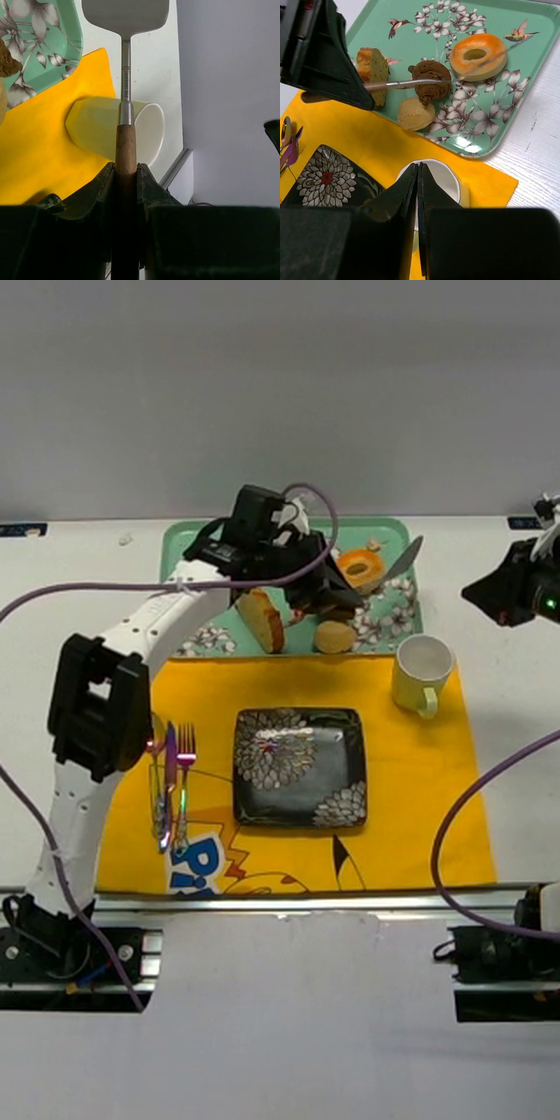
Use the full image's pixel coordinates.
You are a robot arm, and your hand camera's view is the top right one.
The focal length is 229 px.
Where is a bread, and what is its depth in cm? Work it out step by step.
Position in the image: (479, 55)
Opposite edges: (450, 64), (505, 50)
Size in the image = √((505 - 450)² + (64 - 50)²) = 57 px
Real size ≈ 9.3 cm
Depth = focal length · real size / size in the image = 229 · 9.3 / 57 = 37.4 cm
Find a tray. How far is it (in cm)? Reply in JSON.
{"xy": [533, 35], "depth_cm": 40.1}
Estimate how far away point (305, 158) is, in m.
0.493
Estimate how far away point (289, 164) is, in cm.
50.3
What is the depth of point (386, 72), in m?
0.472
